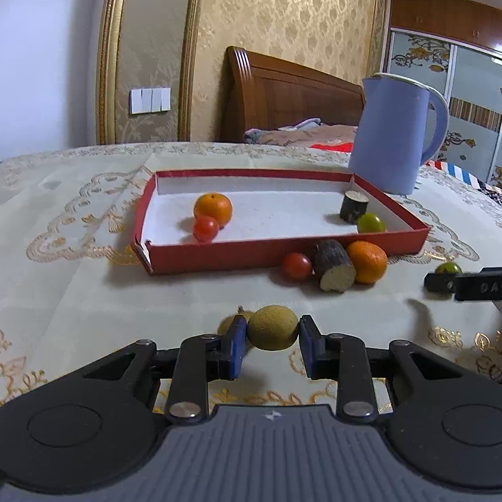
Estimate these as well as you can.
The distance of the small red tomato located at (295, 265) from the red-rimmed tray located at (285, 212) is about 0.142 meters.
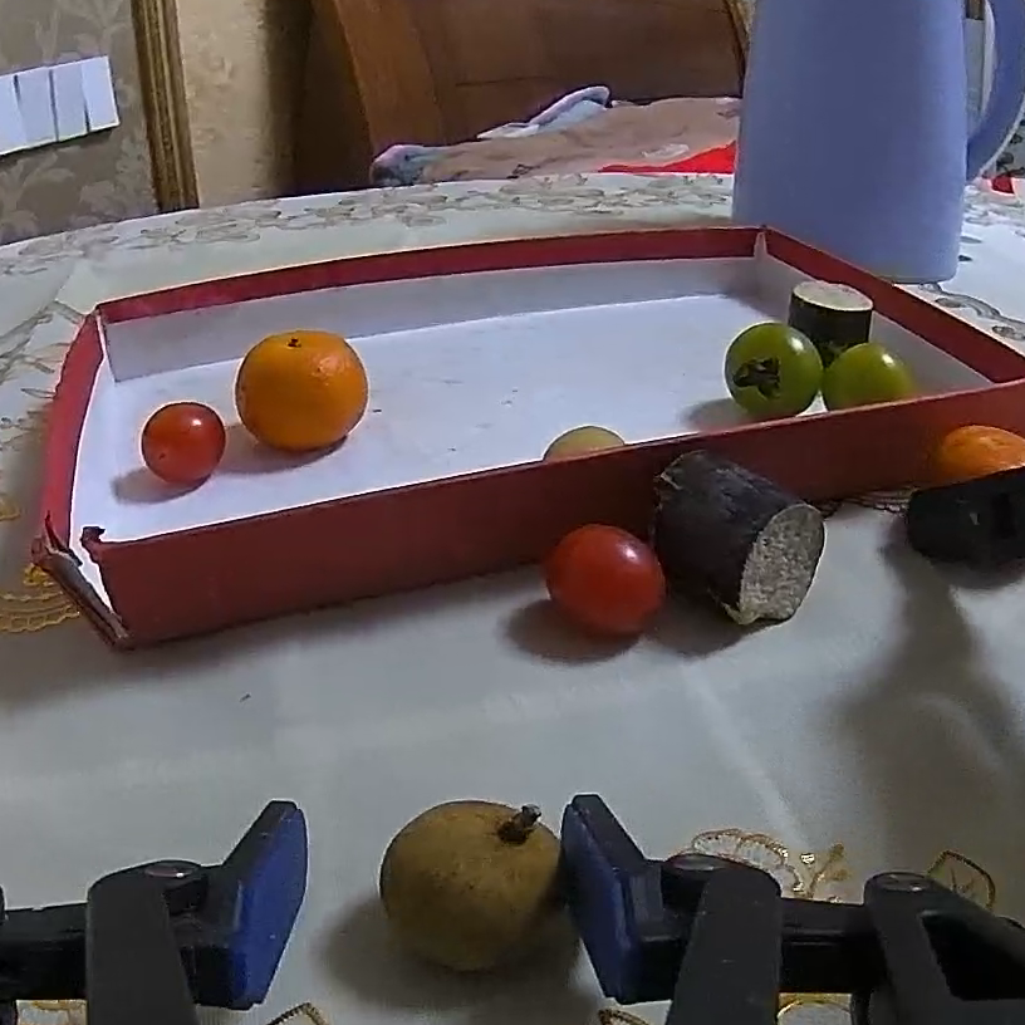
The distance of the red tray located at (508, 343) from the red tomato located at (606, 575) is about 0.192 meters.
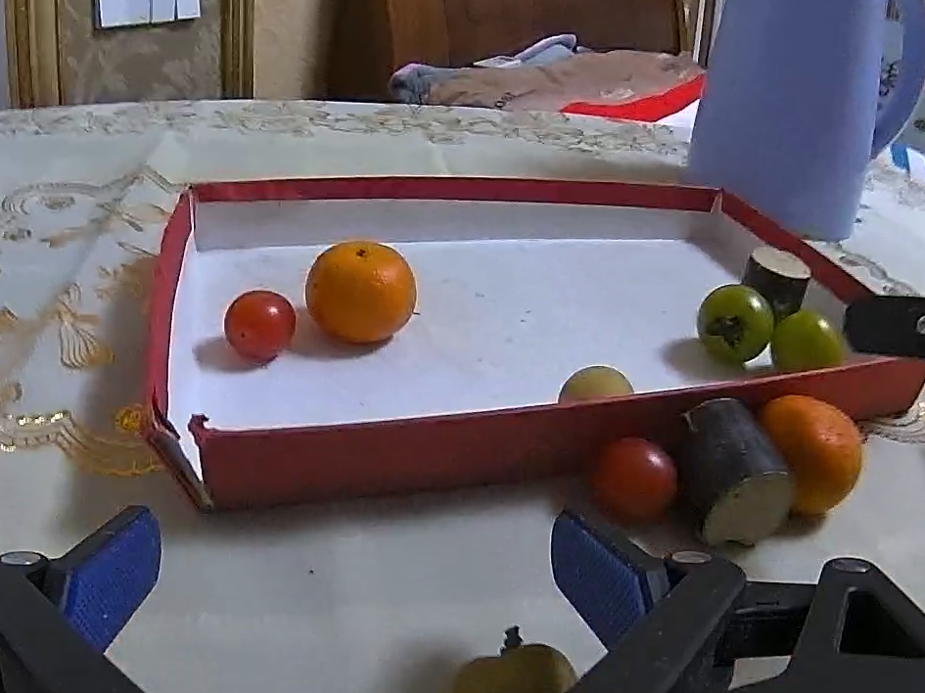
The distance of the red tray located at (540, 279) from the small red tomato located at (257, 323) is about 0.154 meters.
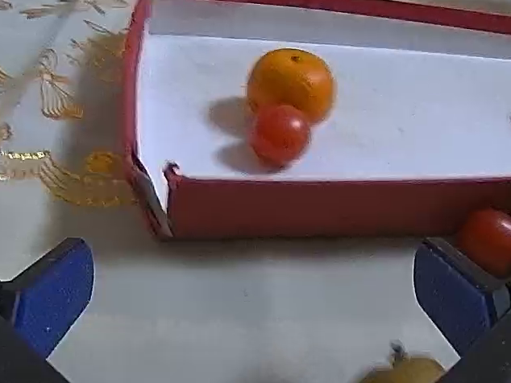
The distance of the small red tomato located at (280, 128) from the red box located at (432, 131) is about 0.103 meters.
